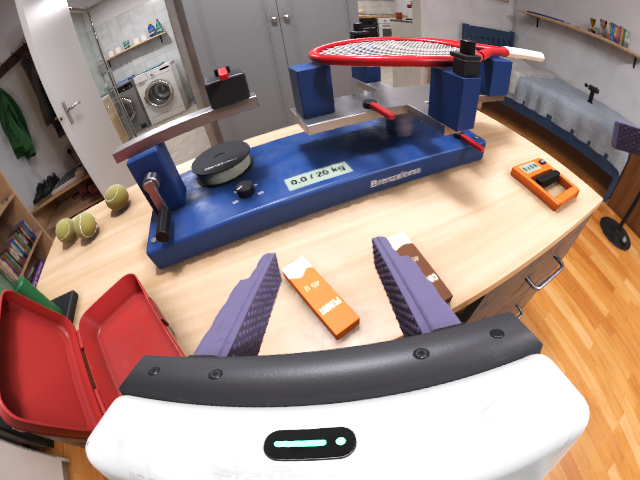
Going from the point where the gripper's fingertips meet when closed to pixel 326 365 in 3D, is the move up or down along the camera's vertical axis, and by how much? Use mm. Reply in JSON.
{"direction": "down", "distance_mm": 19}

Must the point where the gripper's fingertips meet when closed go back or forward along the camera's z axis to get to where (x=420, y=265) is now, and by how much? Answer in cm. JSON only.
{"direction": "forward", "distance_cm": 13.1}

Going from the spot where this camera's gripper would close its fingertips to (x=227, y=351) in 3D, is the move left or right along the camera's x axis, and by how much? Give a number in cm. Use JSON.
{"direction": "left", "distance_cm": 4.0}

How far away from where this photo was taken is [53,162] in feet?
5.003

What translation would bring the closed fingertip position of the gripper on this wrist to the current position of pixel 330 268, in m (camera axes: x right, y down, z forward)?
(0.010, 0.024, 0.169)

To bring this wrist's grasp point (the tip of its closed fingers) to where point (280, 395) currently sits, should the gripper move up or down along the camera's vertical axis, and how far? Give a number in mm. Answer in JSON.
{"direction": "down", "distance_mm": 24}

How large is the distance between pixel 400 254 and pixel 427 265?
0.039 metres

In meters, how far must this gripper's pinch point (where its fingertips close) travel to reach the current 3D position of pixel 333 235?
0.211

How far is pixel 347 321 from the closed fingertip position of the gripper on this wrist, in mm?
124

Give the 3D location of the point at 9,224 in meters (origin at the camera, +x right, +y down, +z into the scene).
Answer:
(-2.273, -0.113, 1.068)

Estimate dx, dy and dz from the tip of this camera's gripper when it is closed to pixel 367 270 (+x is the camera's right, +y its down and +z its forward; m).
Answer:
(0.060, 0.026, 0.159)

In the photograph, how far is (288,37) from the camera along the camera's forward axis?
1.280m

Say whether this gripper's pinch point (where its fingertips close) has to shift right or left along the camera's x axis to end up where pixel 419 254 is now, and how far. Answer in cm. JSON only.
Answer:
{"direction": "right", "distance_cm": 12.9}

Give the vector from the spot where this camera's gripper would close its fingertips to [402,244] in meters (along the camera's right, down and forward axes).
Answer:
(0.109, -0.009, 0.158)

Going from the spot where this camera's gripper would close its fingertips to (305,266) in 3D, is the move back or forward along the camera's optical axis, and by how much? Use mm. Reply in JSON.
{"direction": "forward", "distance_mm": 154}

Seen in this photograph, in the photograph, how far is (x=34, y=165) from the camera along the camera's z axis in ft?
4.677

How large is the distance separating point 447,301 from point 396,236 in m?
0.117

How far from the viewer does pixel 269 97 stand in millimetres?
1518

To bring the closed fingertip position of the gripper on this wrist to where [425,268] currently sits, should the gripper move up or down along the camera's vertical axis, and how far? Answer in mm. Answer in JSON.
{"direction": "down", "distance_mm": 22}
